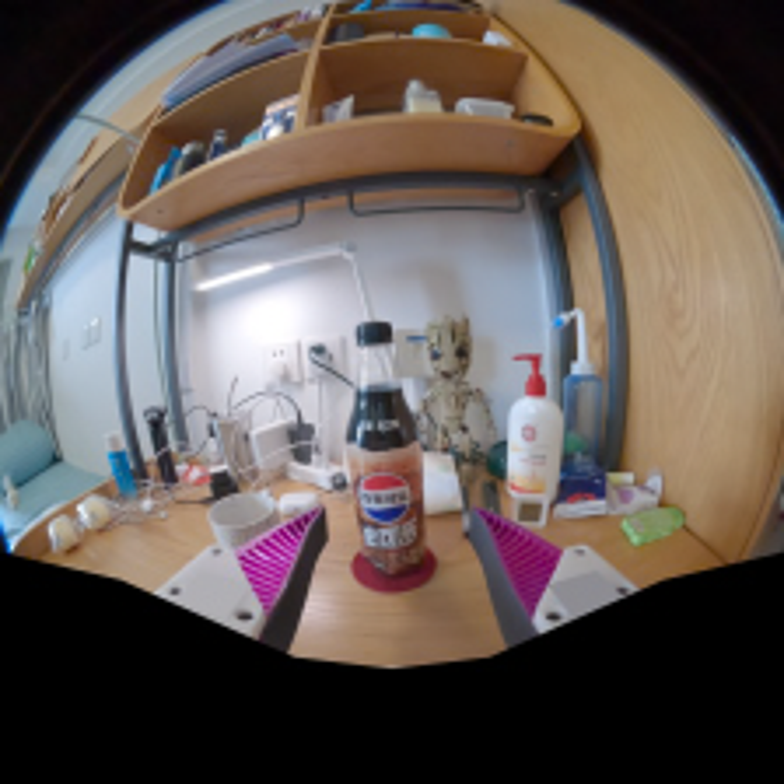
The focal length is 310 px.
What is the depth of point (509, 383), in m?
0.59
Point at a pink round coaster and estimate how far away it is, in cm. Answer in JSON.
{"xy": [362, 568], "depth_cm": 28.2}
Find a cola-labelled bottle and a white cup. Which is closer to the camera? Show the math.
Cola-labelled bottle: pixel (383, 446), depth ≈ 22.8 cm
White cup: pixel (253, 509), depth ≈ 32.2 cm
Compare the depths: 22.8 < 32.2
Closer to the camera: cola-labelled bottle
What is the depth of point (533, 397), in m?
0.36
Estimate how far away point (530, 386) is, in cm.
36.2
